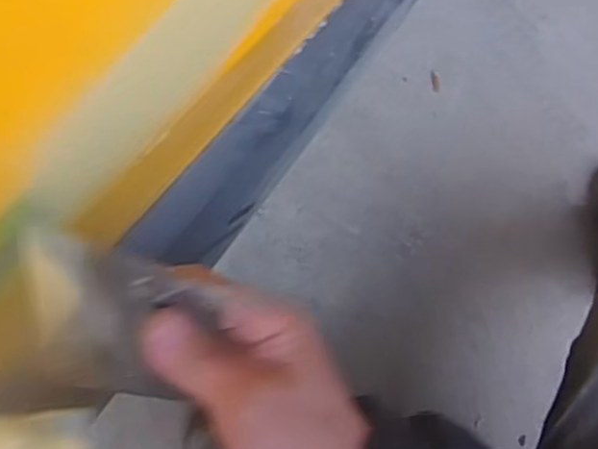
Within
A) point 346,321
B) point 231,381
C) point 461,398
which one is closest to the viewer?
point 231,381

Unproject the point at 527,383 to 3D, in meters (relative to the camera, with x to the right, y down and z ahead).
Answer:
(0.327, 0.228, 0.870)

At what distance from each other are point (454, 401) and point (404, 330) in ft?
0.450

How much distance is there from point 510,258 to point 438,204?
14.7cm

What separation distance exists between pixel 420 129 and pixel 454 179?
0.100 metres

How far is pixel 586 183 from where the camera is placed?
996 mm

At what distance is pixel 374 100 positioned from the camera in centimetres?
103.6

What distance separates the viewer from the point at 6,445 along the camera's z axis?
263 millimetres

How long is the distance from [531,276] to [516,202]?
0.410ft

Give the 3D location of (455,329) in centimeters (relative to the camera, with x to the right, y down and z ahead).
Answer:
(24.3, 16.3, 96.3)

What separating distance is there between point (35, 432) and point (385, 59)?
0.876 metres

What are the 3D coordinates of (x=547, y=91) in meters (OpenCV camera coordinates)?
(0.421, -0.226, 1.028)

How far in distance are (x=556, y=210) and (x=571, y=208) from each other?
0.027 metres

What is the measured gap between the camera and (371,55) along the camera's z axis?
1.028 m

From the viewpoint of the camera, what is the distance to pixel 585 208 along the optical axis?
3.174 ft

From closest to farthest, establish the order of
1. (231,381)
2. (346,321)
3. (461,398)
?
(231,381)
(461,398)
(346,321)

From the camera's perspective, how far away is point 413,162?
3.409 feet

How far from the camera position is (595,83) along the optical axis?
1.036m

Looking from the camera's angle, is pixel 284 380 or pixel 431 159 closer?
pixel 284 380

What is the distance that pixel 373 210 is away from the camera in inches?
40.92

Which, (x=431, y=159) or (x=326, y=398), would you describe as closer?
(x=326, y=398)

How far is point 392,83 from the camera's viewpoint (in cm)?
103.2

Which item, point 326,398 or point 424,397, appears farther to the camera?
point 424,397
